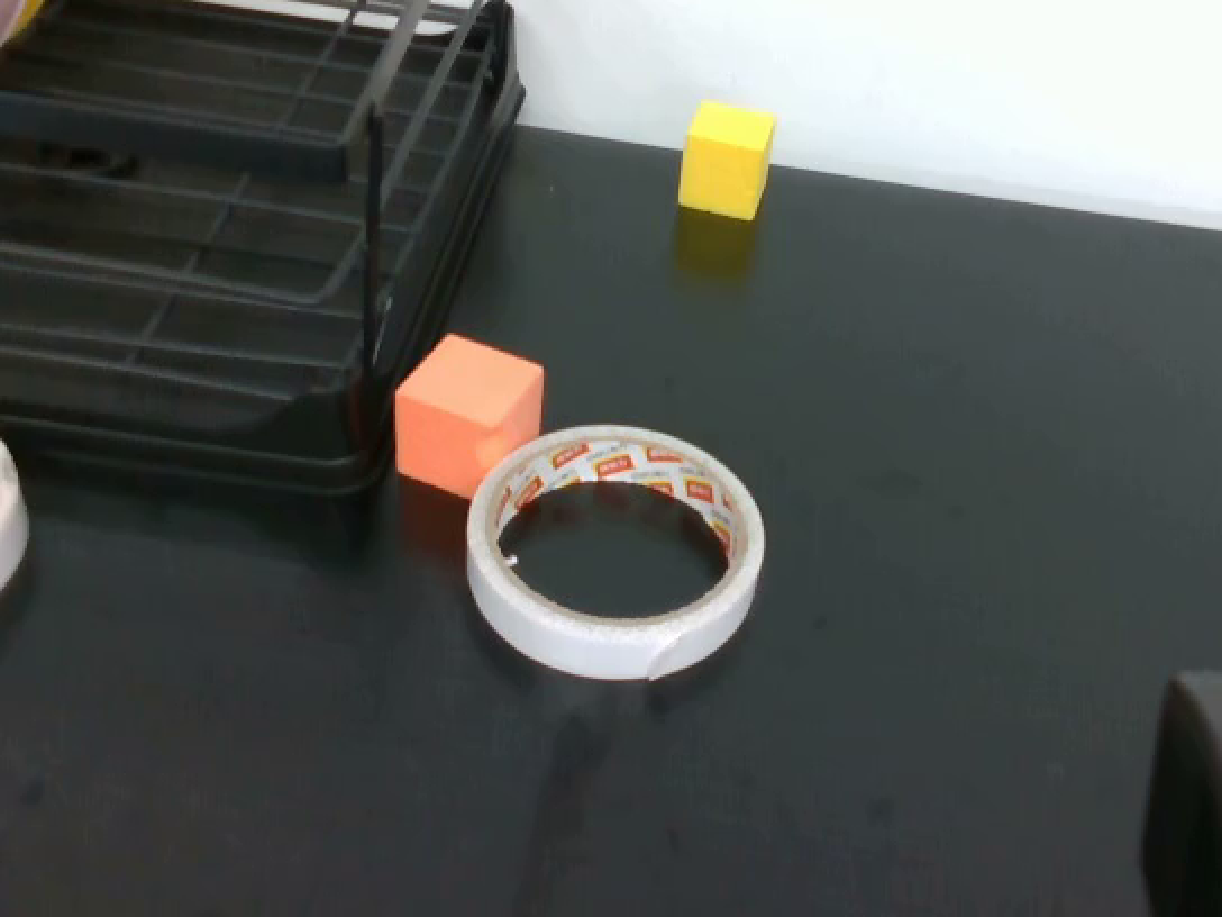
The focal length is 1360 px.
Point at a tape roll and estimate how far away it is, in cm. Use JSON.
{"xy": [616, 648], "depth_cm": 40.9}
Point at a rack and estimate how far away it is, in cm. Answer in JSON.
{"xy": [317, 142], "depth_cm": 37.1}
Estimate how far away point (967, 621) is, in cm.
45.6
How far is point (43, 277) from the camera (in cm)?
49.2
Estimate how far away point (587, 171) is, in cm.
63.2
